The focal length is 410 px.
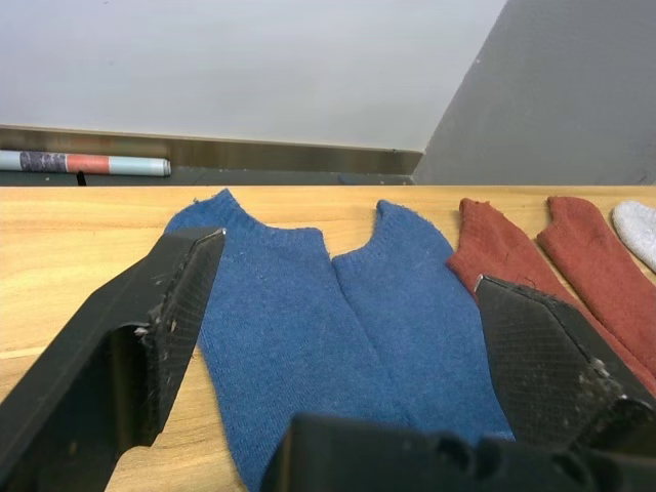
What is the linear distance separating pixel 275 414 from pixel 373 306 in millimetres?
84

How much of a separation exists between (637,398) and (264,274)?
19.8 cm

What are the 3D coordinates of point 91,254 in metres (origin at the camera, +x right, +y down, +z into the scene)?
(-0.119, 0.003, 0.203)

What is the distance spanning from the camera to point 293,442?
5.3 centimetres

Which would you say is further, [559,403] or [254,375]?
[254,375]

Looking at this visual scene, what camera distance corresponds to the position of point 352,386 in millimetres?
202

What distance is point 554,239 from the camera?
0.981 feet

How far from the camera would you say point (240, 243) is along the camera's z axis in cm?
24.8

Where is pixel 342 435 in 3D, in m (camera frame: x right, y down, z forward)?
(0.002, 0.025, 0.054)

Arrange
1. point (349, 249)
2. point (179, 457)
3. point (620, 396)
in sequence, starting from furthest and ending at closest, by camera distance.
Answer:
point (349, 249)
point (179, 457)
point (620, 396)

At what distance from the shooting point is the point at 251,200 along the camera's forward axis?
0.280 m

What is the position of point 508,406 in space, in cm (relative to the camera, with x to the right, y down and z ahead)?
(3.8, 3.3, 8.4)

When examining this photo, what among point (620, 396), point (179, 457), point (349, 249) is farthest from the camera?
point (349, 249)

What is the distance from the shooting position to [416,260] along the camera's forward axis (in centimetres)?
26.6

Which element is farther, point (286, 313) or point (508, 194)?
point (508, 194)

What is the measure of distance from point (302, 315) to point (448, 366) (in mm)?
83

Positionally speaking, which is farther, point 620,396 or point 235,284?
point 235,284

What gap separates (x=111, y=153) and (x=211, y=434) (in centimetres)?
87.7

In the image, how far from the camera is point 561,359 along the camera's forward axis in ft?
0.234

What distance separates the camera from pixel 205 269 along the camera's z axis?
8.5cm

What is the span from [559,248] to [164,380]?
0.989ft

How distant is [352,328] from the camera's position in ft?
0.735

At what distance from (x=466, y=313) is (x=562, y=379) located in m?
0.176
